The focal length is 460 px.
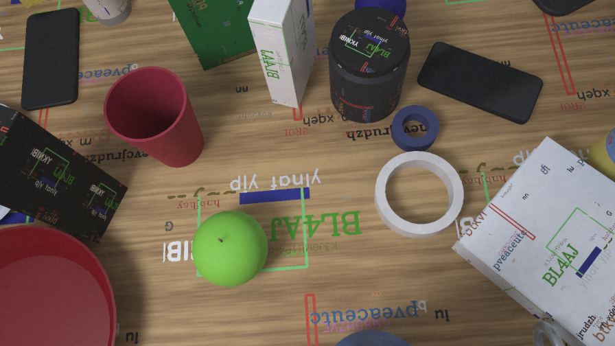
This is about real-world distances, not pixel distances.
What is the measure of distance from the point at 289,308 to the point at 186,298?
0.387ft

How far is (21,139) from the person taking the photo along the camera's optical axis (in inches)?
15.50

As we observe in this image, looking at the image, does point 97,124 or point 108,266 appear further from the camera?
point 97,124

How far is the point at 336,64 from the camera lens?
49.5 cm

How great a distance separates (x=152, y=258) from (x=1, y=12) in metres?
0.459

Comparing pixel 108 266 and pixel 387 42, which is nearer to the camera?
pixel 387 42

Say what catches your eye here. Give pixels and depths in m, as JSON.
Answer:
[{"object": "phone", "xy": [51, 60], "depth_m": 0.641}, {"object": "cup", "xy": [152, 113], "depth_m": 0.561}, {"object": "jar", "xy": [368, 64], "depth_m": 0.473}, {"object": "box", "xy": [285, 46], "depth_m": 0.469}]

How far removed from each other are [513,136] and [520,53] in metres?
0.120

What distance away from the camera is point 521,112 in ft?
1.842

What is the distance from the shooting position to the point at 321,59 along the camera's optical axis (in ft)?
2.027

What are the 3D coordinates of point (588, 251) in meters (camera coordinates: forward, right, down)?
(0.474, 0.288, 0.081)

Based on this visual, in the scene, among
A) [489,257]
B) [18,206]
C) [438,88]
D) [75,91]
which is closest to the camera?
[18,206]

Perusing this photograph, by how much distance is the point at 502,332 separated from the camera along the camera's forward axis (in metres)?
0.487

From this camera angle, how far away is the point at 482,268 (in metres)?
0.496

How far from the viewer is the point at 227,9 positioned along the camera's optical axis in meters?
0.539

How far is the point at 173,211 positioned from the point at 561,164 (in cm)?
44.8

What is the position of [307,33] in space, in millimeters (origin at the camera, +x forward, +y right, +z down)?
(543, 0, -164)

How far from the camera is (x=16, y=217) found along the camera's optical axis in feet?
1.881
